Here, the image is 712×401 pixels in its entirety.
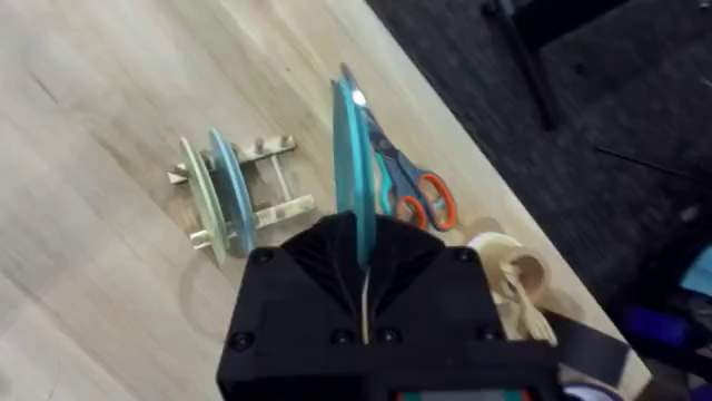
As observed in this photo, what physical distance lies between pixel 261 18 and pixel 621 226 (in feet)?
5.612

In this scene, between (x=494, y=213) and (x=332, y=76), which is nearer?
(x=332, y=76)

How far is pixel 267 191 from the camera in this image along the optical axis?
42.9 cm

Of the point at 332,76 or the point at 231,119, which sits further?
the point at 332,76

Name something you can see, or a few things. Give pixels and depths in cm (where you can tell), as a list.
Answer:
- turquoise plate [355, 167]
- dish rack [250, 206]
- table [100, 133]: 39.0 cm
- cream-green plate [199, 199]
- blue plate [231, 195]: 32.1 cm

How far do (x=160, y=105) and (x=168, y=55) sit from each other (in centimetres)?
5.2

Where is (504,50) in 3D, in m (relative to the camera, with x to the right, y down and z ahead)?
(0.534, -0.536, 1.513)

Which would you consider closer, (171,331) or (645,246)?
(171,331)

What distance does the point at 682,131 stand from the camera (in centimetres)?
174.1

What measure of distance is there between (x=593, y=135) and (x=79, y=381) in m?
1.761

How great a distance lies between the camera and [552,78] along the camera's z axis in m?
1.567

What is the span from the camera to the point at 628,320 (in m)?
1.480

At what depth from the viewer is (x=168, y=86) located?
0.408 m

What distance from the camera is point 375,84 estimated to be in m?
0.467

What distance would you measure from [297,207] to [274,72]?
0.147m

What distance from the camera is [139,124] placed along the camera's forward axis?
400 millimetres

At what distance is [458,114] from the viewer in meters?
1.462

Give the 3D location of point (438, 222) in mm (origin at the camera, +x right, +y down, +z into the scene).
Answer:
(89, 32, 467)
